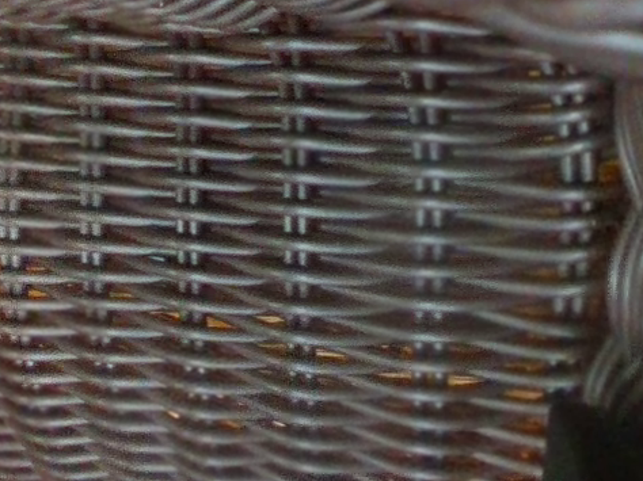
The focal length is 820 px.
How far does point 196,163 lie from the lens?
17.3 cm

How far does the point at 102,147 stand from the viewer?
0.181m

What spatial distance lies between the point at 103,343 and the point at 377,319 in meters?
0.068

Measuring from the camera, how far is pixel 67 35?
179 millimetres

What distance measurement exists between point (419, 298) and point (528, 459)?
0.036 meters

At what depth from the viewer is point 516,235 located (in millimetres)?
152

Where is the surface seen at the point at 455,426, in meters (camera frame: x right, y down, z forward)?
(0.026, 0.036, 0.161)

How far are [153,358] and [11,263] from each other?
42mm

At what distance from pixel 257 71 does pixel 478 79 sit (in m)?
0.044

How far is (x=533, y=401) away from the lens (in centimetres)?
15.5

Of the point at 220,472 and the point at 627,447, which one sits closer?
the point at 627,447

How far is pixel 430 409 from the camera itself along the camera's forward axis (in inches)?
6.42

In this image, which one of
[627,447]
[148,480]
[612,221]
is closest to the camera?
[627,447]

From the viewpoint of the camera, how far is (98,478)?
20.2 cm

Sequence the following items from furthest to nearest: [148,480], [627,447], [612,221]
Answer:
[148,480] > [612,221] > [627,447]

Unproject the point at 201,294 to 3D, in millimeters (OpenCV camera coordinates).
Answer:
(-26, 12, 178)

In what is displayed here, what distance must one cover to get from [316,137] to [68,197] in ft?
0.203

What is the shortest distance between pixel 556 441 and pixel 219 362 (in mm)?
83

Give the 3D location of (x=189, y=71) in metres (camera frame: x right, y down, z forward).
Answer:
(-0.027, -0.035, 0.170)

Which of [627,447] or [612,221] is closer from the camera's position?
[627,447]

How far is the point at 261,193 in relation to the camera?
0.169 metres

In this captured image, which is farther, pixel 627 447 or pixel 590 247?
pixel 590 247

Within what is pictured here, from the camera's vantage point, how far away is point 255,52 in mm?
165
